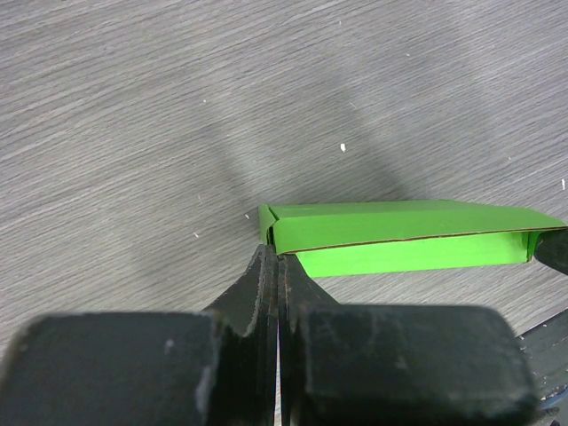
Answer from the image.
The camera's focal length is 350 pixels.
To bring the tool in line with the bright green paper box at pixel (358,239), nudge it right.
